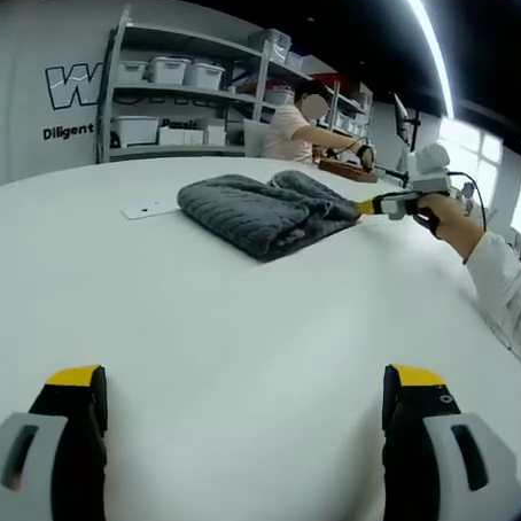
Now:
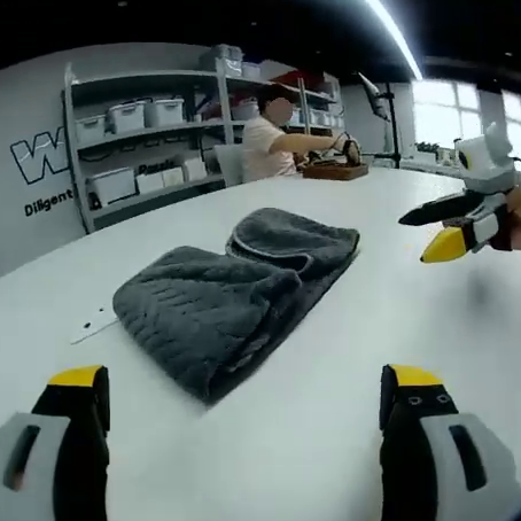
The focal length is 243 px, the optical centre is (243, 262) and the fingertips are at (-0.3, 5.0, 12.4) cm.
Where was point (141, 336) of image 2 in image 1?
[212, 213]
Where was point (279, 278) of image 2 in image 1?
[317, 202]
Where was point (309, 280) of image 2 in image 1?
[326, 219]
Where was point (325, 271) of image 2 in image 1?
[338, 218]
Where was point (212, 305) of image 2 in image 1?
[268, 206]
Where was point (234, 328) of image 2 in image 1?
[289, 216]
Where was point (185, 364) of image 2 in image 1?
[252, 228]
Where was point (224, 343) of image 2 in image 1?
[282, 221]
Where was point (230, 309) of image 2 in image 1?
[281, 210]
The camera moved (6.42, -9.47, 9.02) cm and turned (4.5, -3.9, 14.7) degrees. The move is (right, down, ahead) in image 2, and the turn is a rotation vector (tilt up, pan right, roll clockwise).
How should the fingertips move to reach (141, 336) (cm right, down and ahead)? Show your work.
Same point in image 1: (212, 213)
Lens distortion: too large to triangulate
Estimated depth: about 20.0 cm
Right of the camera: about -9.3 cm
Down from the camera: about 6.8 cm
From the fingertips = (right, down, depth) - fingertips = (-9.3, 6.8, 20.0) - (-0.3, 5.0, 12.4) = (-9.0, 1.8, 7.6) cm
Between the fingers? no
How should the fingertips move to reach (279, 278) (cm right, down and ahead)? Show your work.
Same point in image 1: (317, 202)
Lens distortion: too large to triangulate
Estimated depth: about 20.7 cm
Right of the camera = (x - centre x) * depth / focal length = (279 - 243) * 20.7 / 243 = 3.1 cm
Down from the camera = (y - centre y) * depth / focal length = (278 - 262) * 20.7 / 243 = 1.4 cm
From the fingertips = (right, down, depth) - fingertips = (3.1, 1.4, 20.7) - (-0.3, 5.0, 12.4) = (3.4, -3.6, 8.3) cm
Between the fingers? no
